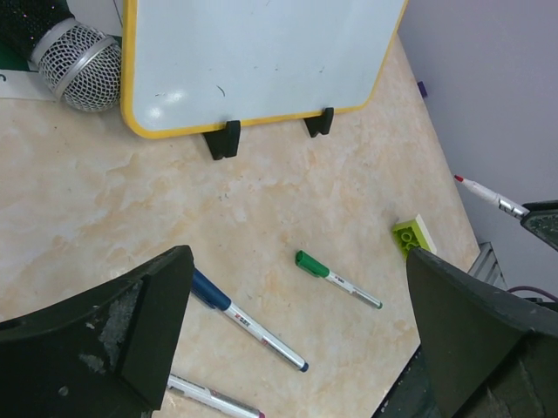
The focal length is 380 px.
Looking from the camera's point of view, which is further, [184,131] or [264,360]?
[264,360]

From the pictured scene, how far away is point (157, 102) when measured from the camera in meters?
0.26

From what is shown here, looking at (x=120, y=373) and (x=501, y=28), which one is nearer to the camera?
(x=120, y=373)

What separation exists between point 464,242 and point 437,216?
113 millimetres

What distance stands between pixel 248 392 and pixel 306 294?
0.11 meters

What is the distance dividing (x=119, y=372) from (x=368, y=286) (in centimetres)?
38.1

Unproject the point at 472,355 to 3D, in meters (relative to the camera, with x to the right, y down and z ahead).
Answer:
(0.046, 0.035, 0.087)

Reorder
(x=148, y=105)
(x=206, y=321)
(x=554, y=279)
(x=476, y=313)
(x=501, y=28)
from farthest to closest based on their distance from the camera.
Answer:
(x=554, y=279)
(x=501, y=28)
(x=206, y=321)
(x=148, y=105)
(x=476, y=313)

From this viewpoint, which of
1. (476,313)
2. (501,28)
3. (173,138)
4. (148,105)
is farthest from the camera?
(501,28)

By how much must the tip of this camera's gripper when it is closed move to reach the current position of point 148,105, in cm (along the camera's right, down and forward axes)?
(-9.4, -8.8, 10.6)

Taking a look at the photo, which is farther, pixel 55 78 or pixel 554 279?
pixel 554 279

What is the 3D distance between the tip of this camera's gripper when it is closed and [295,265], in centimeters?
22.0

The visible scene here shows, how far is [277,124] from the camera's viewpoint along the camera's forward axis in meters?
0.41

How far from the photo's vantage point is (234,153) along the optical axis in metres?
0.32

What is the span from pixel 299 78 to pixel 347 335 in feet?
0.87

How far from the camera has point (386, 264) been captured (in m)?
0.48

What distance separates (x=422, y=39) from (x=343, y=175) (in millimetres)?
486

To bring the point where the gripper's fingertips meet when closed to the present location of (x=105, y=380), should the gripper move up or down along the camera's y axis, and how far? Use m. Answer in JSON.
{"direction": "down", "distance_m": 0.019}

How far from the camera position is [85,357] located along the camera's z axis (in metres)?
0.08

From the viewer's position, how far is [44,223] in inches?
9.00

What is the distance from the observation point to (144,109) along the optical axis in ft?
0.83

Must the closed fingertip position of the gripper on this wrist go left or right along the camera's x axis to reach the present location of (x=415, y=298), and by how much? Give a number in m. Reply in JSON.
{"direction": "right", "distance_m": 0.042}

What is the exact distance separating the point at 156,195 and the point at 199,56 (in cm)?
10.5

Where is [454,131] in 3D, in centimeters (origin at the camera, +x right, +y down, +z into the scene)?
(37.2, -16.3, 77.7)

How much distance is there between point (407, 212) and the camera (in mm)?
562

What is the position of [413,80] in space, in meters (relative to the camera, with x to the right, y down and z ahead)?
(0.268, -0.255, 0.732)

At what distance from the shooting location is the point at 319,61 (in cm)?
36.9
